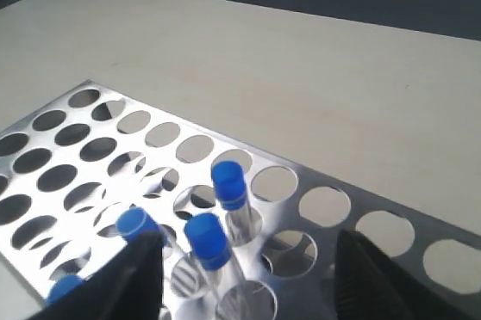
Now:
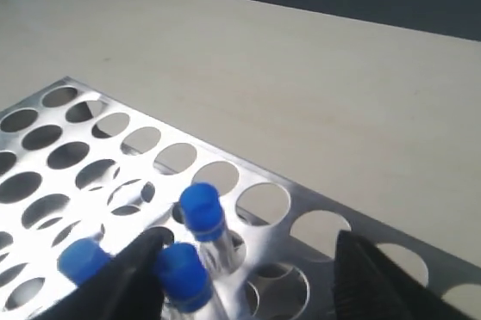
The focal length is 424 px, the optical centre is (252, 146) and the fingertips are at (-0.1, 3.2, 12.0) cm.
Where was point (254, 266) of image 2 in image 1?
[269, 233]
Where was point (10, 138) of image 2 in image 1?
[43, 136]
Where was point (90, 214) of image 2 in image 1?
[124, 197]
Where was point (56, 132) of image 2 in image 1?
[84, 129]
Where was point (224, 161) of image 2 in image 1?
[238, 149]
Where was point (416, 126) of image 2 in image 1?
[407, 118]
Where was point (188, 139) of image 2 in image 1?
[204, 132]
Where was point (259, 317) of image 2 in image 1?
[275, 275]
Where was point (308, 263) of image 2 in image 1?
[315, 229]
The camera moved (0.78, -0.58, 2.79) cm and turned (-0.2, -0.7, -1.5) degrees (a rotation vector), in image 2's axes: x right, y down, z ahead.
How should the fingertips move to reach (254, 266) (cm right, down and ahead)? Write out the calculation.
Same point in image 1: (269, 233)
Lens distortion: small
Without the rotation = (269, 233) rotated by (0.2, 0.7, 1.5) degrees = (272, 232)
Shift in y = 232 - 266 = -34 px
Pixels from centre = 232 - 146 = 86 px
Depth = (focal length * move down - pixels from centre * move ahead) / shift = (424 * (-0.58) - 86 * 2.79) / (-34) = (-245.92 - 239.94) / (-34) = -485.86 / (-34) = 14.3 cm
Right of the camera = (x - centre x) * depth / focal length = (254 - 252) * 14.3 / 424 = 0.1 cm
Down from the camera = (y - centre y) * depth / focal length = (266 - 146) * 14.3 / 424 = 4.0 cm
Offset = (right, down, depth) - fingertips = (0.1, 4.0, 14.3) - (-0.1, 3.2, 12.0) = (0.2, 0.8, 2.3) cm
Between the fingers? no
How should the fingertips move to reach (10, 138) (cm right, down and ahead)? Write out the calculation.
Same point in image 1: (43, 136)
Lens distortion: small
Without the rotation = (43, 136) rotated by (0.2, 0.7, 1.5) degrees = (50, 129)
Shift in x = 50 - 10 = 40 px
Pixels from centre = 50 - 252 = -202 px
Depth = (focal length * move right - pixels from centre * move ahead) / shift = (424 * 0.78 - (-202) * 2.79) / 40 = (330.72 - (-563.58)) / 40 = 894.3 / 40 = 22.4 cm
Right of the camera ≈ -12.6 cm
Down from the camera ≈ -0.4 cm
Offset = (right, down, depth) - fingertips = (-12.6, -0.4, 22.4) - (-0.1, 3.2, 12.0) = (-12.5, -3.6, 10.4) cm
Between the fingers? no
